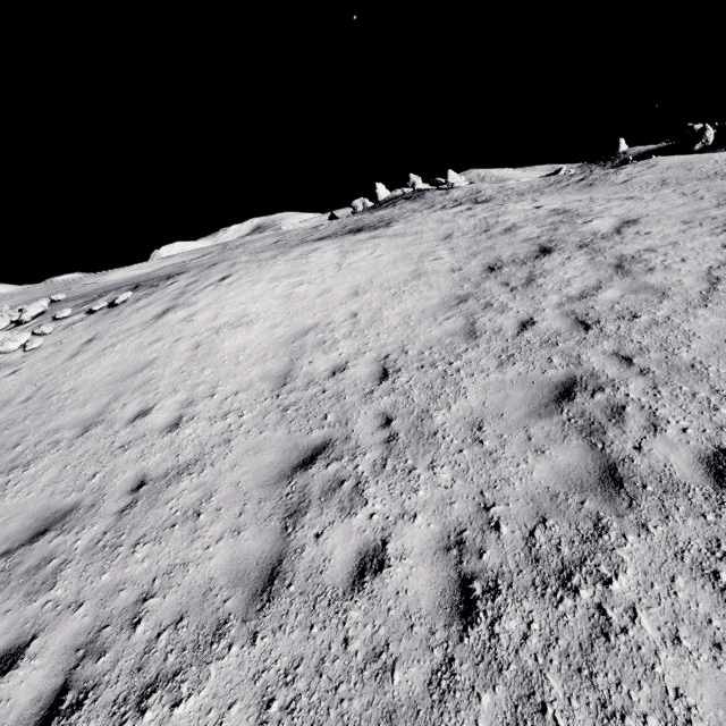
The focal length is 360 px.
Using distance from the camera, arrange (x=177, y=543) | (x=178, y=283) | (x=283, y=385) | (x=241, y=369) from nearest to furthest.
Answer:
(x=177, y=543) → (x=283, y=385) → (x=241, y=369) → (x=178, y=283)

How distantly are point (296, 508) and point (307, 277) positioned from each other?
897 cm

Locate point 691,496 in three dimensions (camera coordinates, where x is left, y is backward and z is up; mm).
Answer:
(-3523, -3895, -1430)

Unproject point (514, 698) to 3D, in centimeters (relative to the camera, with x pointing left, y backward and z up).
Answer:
(-120, -287, -265)

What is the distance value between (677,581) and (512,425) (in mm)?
2391

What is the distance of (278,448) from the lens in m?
5.92

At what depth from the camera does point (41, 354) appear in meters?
11.0

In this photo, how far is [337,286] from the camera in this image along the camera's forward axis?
11391 millimetres

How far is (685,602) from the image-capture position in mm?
3135

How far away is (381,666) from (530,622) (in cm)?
139

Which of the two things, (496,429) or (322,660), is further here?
(496,429)

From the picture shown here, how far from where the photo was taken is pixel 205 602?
159 inches

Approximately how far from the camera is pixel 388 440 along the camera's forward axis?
5.58m

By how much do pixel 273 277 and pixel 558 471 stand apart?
34.9ft

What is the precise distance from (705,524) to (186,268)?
25108mm

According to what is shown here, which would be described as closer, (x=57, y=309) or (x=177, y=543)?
(x=177, y=543)

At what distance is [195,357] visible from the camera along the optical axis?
888 cm

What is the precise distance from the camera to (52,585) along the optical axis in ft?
15.2

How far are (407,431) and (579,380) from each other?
2897 millimetres

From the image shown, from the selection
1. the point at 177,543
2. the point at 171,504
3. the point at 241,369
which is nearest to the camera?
the point at 177,543

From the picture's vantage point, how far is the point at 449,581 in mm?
3715

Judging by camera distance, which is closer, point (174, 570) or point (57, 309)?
point (174, 570)

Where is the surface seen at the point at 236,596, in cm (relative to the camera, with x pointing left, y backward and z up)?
(140, -403, -259)
